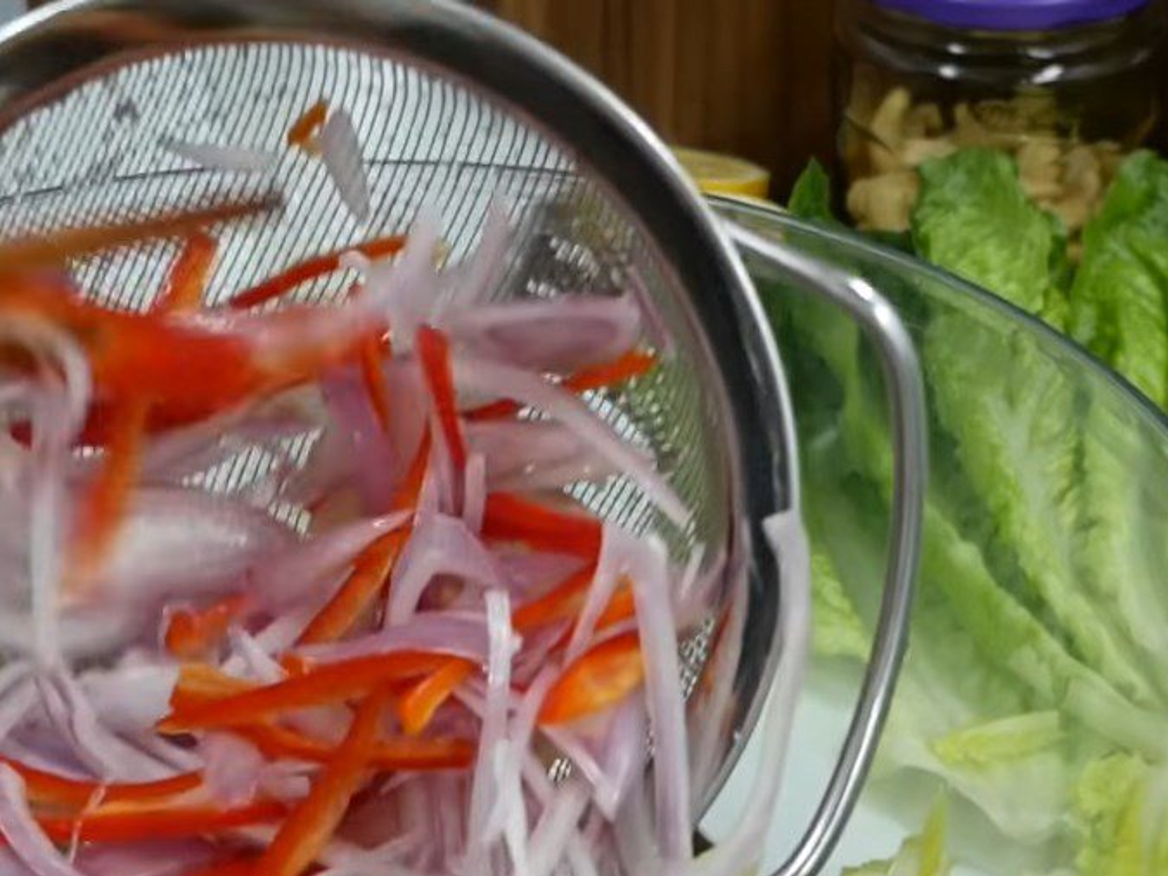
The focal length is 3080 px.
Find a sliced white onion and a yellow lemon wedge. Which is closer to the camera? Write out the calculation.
Sliced white onion: pixel (577, 423), depth ≈ 46.2 cm
Yellow lemon wedge: pixel (724, 173), depth ≈ 64.4 cm
Compare the depths: 46.2 < 64.4
Closer: sliced white onion
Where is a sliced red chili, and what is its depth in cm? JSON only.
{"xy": [298, 691], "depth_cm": 43.0}
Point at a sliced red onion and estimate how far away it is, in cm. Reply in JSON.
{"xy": [661, 693], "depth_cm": 44.1}
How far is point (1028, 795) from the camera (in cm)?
48.7
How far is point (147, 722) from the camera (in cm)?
44.4
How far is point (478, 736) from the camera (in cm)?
44.2
